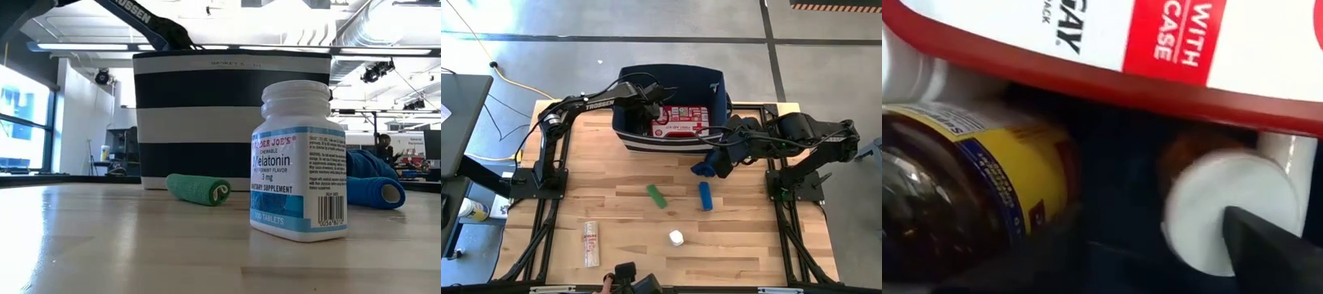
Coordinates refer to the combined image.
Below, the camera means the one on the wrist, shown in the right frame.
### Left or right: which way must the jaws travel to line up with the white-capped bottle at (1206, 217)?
Right

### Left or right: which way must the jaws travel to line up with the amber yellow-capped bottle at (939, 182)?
Left

